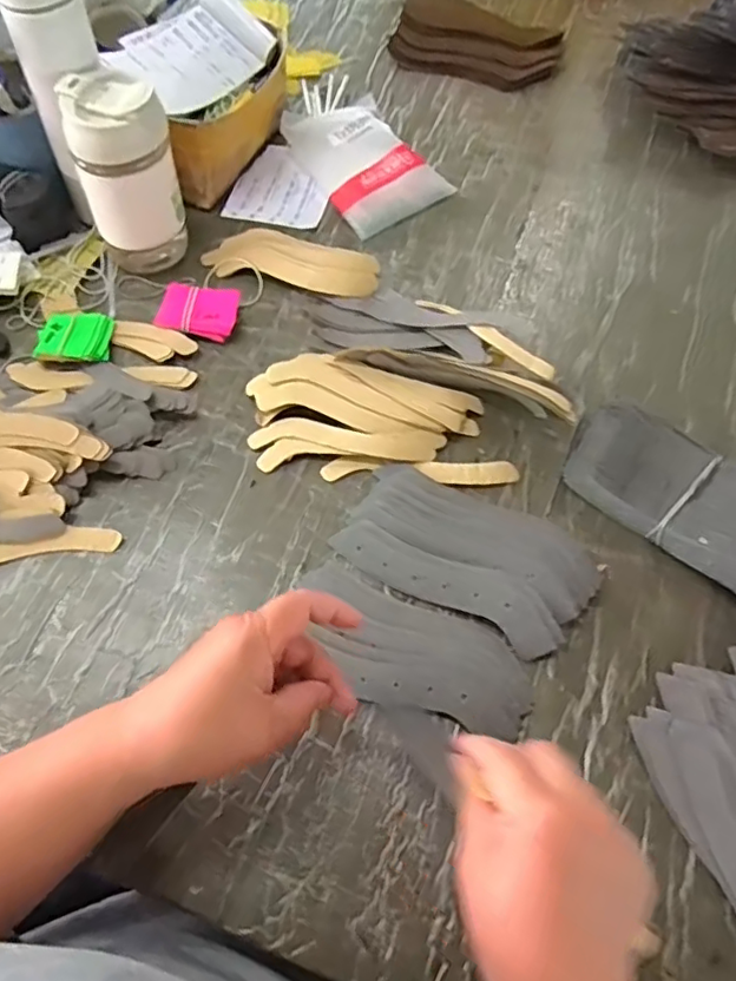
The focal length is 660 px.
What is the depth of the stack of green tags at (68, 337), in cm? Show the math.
Edges: (36, 337), (112, 338)
True size ≈ 6.8 cm
Size in the image = sqrt((112 - 36)^2 + (338 - 337)^2) = 76 px
Depth = focal length * true size / size in the image = 660 * 6.8 / 76 = 59.1 cm
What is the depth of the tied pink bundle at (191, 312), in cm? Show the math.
Edges: (161, 301), (237, 319)
True size ≈ 7.1 cm
Size in the image = sqrt((237 - 161)^2 + (319 - 301)^2) = 78 px
Depth = focal length * true size / size in the image = 660 * 7.1 / 78 = 60.1 cm
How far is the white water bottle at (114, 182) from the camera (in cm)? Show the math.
Edges: (101, 66), (155, 274)
True size ≈ 19.1 cm
Size in the image = sqrt((155 - 101)^2 + (274 - 66)^2) = 215 px
Depth = focal length * true size / size in the image = 660 * 19.1 / 215 = 58.6 cm
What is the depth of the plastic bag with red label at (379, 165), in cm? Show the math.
Edges: (284, 113), (381, 231)
True size ≈ 15.7 cm
Size in the image = sqrt((381 - 284)^2 + (231 - 113)^2) = 153 px
Depth = focal length * true size / size in the image = 660 * 15.7 / 153 = 67.7 cm
